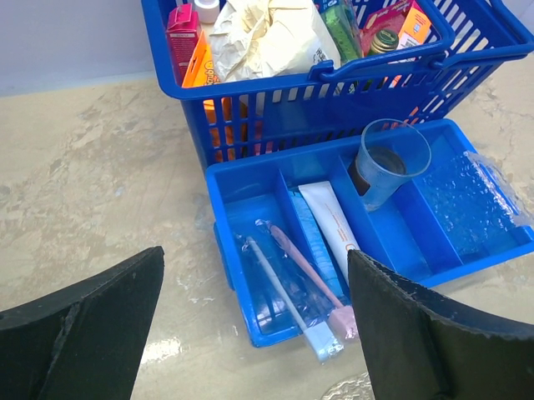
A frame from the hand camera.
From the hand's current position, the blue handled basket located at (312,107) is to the right.
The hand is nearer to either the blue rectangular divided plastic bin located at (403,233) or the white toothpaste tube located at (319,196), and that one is the white toothpaste tube.
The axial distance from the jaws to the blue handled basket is 222 mm.
